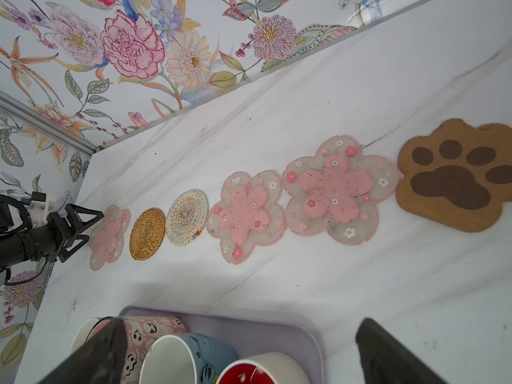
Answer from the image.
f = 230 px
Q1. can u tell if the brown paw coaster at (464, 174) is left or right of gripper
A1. right

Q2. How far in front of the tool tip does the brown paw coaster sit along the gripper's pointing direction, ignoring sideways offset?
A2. ~175 mm

